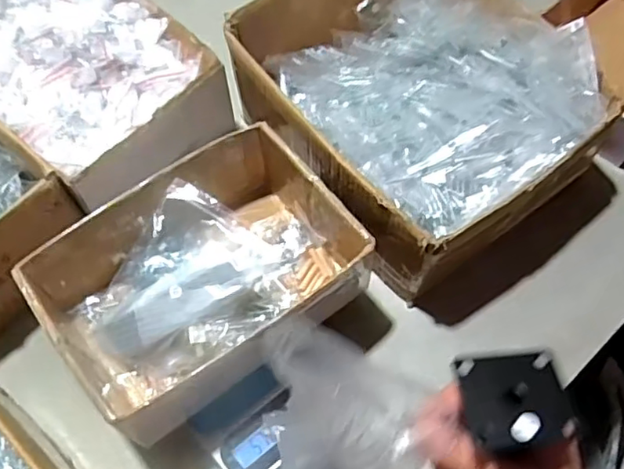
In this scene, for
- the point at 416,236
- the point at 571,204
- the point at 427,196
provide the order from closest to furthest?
the point at 416,236, the point at 427,196, the point at 571,204

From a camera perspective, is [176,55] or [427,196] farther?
[176,55]

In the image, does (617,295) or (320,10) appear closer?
(617,295)

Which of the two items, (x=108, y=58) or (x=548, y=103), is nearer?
(x=548, y=103)

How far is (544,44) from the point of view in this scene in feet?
1.863

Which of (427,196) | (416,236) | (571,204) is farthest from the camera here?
(571,204)

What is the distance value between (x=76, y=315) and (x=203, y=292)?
0.131 metres

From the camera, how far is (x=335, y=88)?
642 millimetres

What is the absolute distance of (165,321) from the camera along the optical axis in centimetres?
50.2

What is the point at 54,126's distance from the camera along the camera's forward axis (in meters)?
0.604

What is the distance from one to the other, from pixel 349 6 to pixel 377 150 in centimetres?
21.0

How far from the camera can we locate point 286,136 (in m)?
0.596

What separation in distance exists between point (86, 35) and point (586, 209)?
53.6cm

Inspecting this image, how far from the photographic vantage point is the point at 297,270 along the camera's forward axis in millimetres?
533

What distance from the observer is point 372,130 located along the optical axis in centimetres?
58.3

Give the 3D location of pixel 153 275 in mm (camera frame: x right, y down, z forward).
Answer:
(-139, 39, 537)

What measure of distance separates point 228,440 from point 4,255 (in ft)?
0.820

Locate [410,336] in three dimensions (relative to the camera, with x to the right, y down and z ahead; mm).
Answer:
(98, 102, 577)

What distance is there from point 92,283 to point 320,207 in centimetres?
22.3

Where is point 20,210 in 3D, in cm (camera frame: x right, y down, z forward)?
(-24.3, -1.7, 52.4)

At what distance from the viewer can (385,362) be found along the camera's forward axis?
1.875ft

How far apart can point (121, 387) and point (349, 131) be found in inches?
12.29

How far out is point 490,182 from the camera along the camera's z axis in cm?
52.4
